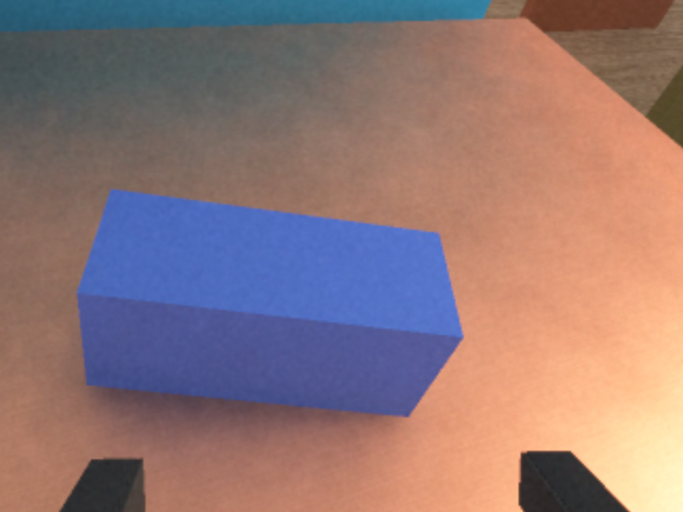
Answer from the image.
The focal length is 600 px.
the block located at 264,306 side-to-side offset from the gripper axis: Left: 1.4 cm.
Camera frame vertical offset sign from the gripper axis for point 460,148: Up.
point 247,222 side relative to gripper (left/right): Left.
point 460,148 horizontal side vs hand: Right.
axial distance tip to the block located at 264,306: 9.8 cm.
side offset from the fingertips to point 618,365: Right: 15.9 cm.
